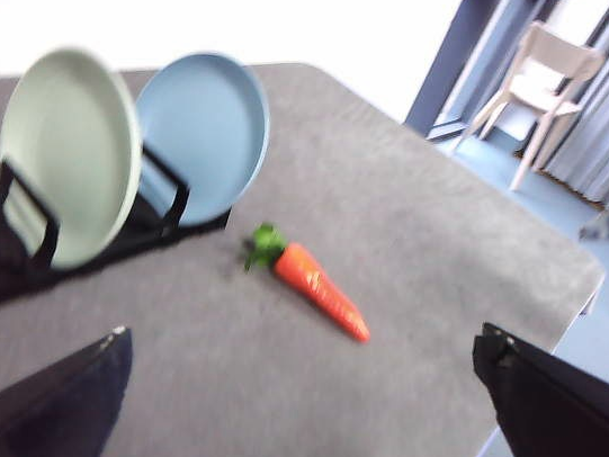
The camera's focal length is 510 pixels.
(1) Can you tell how far the point at 1,351 is from the camera? Tell me briefly.
Solution: About 42.8 centimetres from the camera.
(2) how far away is the point at 562,455 from the camera in this shot
Answer in a sentence.
Solution: It's roughly 9.7 centimetres from the lens.
(3) how much further is the point at 472,173 than the point at 182,271 from the cam
Tell me briefly.
Solution: 46.2 centimetres behind.
(4) how far behind the point at 80,391, depth-wise, is the point at 573,263? Tell me briefly.
Solution: Roughly 77.5 centimetres farther from the camera.
(5) What's the camera depth reading for the point at 397,155? Tell me briefly.
Solution: Estimated at 97.8 centimetres.
(6) Distance between the point at 562,455 and the point at 397,155 please
Tell me briefly.
Solution: Estimated: 90.9 centimetres.
(7) How far from the point at 1,351 is the point at 573,263? Tell me briefly.
Solution: Straight line: 84.5 centimetres.
